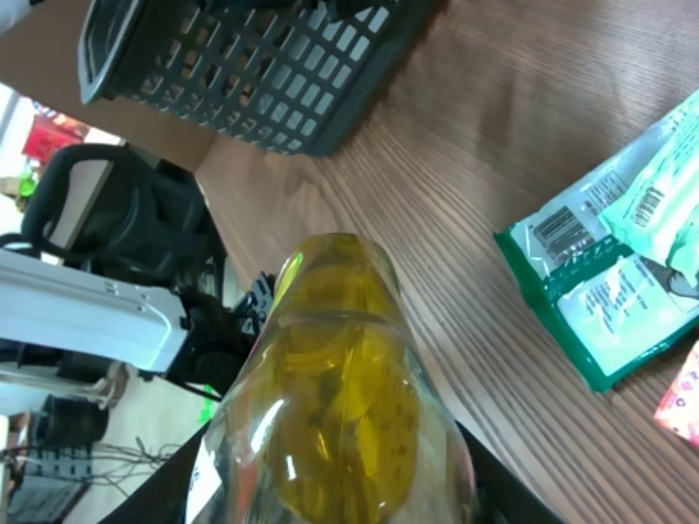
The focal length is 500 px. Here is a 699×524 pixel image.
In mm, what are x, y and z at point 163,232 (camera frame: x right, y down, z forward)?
(-708, -113, 1859)

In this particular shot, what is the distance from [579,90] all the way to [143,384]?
2501mm

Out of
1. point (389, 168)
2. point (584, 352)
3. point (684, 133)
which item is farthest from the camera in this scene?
point (389, 168)

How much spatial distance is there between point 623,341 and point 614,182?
0.360ft

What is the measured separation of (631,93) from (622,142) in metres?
0.040

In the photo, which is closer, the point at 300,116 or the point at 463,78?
the point at 463,78

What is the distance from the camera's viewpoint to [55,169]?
5.099ft

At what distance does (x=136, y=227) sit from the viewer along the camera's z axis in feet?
5.947

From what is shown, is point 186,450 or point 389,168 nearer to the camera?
point 186,450

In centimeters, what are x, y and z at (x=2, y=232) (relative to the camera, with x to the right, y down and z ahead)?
(-151.9, -13.0, 210.1)

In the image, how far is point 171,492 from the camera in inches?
2.56

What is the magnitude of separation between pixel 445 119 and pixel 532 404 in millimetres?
286

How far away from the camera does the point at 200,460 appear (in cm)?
7.4

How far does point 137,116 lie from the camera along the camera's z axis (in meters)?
0.835

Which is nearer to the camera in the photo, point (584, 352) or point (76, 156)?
point (584, 352)

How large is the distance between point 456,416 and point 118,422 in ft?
8.590

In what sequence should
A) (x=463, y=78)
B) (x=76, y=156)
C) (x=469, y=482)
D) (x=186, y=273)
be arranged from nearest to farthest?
(x=469, y=482)
(x=463, y=78)
(x=76, y=156)
(x=186, y=273)

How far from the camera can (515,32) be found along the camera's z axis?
466 mm

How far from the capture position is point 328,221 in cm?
59.4

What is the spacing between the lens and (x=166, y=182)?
1.836m

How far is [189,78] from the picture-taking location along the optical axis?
0.481 metres

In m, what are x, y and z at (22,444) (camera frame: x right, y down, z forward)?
(-1.612, 0.896, 2.363)

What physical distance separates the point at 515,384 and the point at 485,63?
1.007 feet
